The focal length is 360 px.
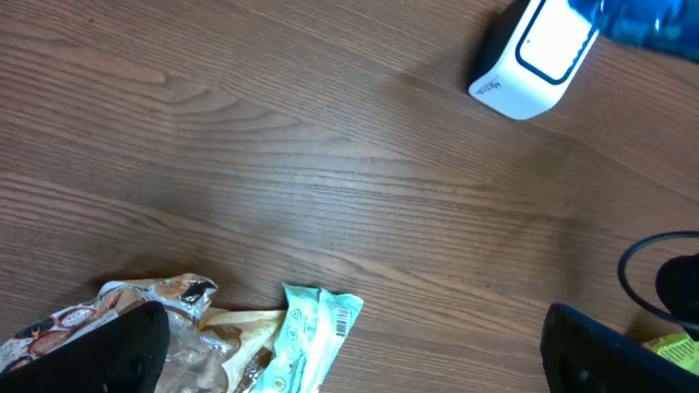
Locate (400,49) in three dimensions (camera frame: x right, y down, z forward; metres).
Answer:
(0.054, -0.167, 0.399)

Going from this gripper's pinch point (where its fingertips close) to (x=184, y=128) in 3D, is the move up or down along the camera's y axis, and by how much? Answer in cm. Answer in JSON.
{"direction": "up", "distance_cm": 9.9}

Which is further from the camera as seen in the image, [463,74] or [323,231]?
[463,74]

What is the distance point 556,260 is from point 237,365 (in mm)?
402

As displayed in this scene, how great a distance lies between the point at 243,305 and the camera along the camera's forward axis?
34.6 cm

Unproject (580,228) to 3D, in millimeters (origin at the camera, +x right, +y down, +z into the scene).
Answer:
(307, 42, 472)

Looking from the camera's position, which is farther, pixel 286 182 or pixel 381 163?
pixel 381 163

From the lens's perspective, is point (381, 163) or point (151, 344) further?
point (381, 163)

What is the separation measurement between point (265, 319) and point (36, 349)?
165 mm

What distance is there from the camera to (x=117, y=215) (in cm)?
31.5

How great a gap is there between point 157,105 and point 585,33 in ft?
1.437

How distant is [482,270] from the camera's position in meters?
0.426

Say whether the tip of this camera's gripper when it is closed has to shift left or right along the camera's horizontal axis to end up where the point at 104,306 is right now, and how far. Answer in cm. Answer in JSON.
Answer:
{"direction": "left", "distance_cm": 18.1}

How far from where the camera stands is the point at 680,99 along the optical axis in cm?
53.3

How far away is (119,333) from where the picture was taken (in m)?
0.072

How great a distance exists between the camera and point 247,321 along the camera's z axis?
1.081 ft

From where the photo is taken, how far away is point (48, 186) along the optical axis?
0.987 feet

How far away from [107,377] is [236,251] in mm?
286

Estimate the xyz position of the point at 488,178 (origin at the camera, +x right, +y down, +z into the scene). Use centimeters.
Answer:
(16.6, -2.3, 43.1)

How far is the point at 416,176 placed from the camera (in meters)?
0.402

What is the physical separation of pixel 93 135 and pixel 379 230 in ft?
0.936

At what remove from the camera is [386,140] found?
1.287ft

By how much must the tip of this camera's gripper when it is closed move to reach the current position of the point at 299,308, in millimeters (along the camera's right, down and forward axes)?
(-46, 66, 224)

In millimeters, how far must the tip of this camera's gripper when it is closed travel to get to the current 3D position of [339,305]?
261

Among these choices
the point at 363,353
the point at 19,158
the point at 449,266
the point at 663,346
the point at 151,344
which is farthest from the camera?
the point at 663,346

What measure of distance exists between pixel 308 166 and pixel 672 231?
0.552 meters

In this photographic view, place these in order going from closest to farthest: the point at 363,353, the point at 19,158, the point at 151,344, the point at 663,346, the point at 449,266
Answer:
the point at 151,344, the point at 19,158, the point at 363,353, the point at 449,266, the point at 663,346
